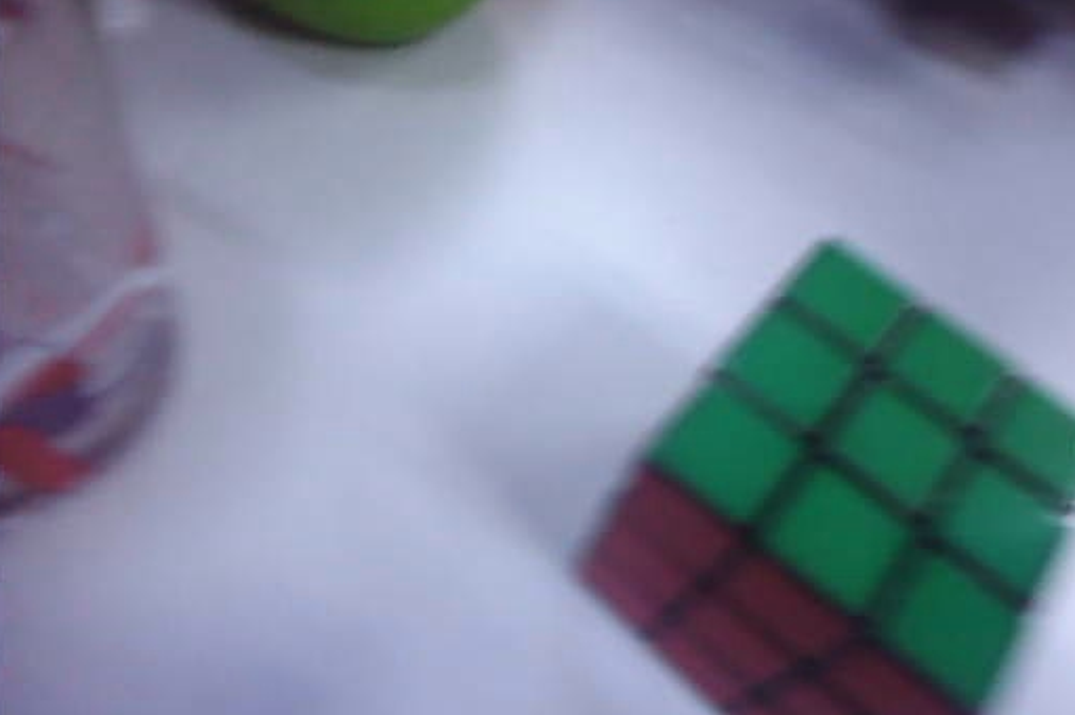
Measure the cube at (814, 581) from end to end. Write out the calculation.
Physical span ≈ 7.6 cm
Edges: (720, 709), (987, 349)
Apparent span = √((987 - 720)² + (709 - 349)²) = 448 px
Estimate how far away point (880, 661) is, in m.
0.129
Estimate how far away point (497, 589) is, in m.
0.172
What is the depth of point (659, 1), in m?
0.262
